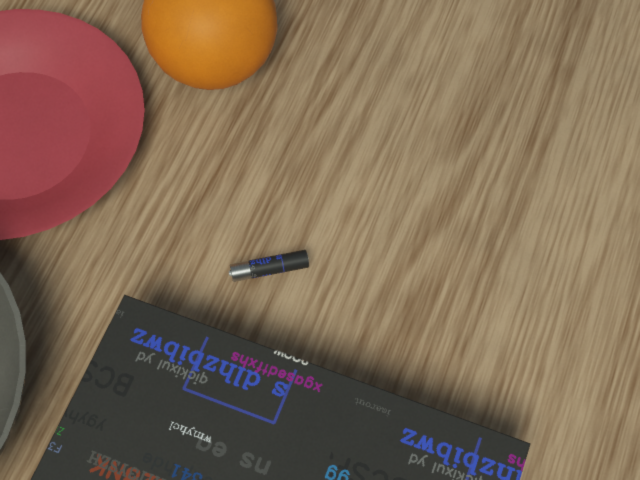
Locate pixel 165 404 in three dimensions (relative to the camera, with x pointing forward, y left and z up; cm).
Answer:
(52.1, 7.6, -8.1)

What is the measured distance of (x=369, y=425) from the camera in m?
0.52

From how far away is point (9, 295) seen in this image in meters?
0.54

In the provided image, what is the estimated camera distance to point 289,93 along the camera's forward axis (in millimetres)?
657

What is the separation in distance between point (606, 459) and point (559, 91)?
0.757 feet

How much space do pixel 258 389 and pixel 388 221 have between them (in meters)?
0.14

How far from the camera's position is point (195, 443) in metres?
0.51

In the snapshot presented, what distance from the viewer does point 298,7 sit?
68.6cm

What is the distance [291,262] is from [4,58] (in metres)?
0.23

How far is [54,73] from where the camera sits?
656mm

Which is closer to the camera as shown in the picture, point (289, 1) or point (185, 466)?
point (185, 466)

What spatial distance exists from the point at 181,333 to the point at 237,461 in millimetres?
72

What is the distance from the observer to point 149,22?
611 millimetres

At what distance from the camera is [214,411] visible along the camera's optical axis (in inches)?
20.46

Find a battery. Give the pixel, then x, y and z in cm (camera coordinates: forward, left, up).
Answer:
[269, 265], at (59.4, 2.8, -1.4)

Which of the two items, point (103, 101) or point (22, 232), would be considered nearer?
point (22, 232)

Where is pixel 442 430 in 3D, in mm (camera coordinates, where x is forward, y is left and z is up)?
(516, -60, -93)

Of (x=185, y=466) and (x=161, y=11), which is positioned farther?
(x=161, y=11)
